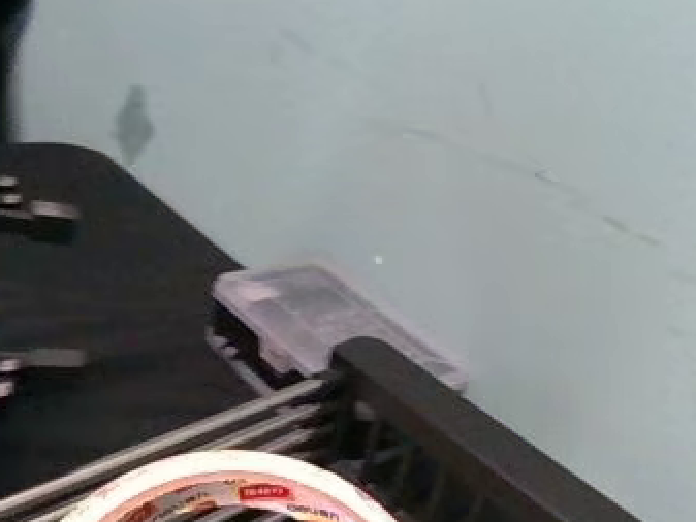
The distance between the camera and the surface at (672,203) comes out to 38.0 cm.
From where the picture was taken, the surface at (680,248) is about 37.9 cm away.
The real-world distance between the surface at (591,56) and the surface at (672,203) is approximately 8.4 cm.
In camera coordinates, the surface at (110,306) has a depth of 58.6 cm.
The surface at (591,56) lies at roughly 40.6 cm from the camera.
Of the surface at (589,248) and the surface at (372,48), the more remote from the camera is the surface at (372,48).
In camera coordinates, the surface at (430,483) has a depth of 39.1 cm.
